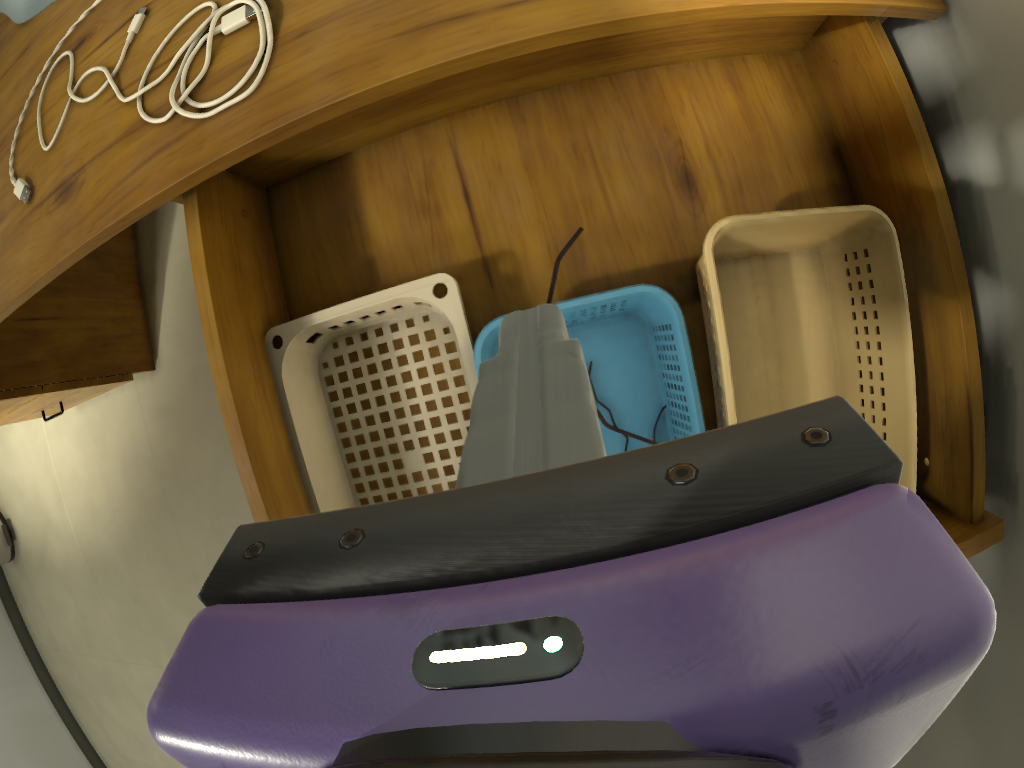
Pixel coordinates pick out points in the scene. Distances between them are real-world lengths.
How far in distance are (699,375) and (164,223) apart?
4.441 feet

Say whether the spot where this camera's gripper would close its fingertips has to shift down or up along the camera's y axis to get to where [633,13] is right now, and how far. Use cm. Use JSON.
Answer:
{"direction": "up", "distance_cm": 19.2}

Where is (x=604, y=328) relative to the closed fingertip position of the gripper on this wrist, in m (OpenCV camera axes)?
(0.062, -0.026, 0.205)

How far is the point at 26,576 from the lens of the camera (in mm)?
1361

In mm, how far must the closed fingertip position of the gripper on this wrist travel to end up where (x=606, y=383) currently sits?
220

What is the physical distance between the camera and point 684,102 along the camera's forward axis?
363 millimetres

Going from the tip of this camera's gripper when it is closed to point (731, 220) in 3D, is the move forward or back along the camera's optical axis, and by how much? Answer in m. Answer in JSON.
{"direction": "forward", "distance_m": 0.099}

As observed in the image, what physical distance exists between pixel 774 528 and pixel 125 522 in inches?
68.17

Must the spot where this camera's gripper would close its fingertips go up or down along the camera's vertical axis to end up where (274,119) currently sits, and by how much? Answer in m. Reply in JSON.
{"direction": "up", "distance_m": 0.145}

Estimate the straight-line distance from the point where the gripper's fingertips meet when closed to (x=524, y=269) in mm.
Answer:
222

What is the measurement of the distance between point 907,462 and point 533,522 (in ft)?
1.182

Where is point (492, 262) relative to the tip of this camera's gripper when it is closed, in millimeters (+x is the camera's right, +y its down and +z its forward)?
(-25, -79, 212)

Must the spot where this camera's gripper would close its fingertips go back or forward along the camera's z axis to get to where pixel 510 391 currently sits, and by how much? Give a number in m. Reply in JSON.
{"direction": "back", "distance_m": 0.059}

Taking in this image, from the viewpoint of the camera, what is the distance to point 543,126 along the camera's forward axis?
380 mm

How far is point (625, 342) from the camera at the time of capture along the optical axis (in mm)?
389

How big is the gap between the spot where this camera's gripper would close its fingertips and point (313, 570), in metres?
0.129

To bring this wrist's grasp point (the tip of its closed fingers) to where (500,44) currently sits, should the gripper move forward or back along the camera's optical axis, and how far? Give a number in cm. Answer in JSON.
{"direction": "forward", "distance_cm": 5.6}

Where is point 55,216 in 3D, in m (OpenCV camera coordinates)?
(-0.383, -0.140, 0.290)

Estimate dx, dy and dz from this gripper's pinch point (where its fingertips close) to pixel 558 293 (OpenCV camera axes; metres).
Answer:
(0.027, -0.054, 0.208)

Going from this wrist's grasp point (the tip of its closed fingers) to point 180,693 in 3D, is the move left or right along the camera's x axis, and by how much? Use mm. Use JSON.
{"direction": "left", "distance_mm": 55}
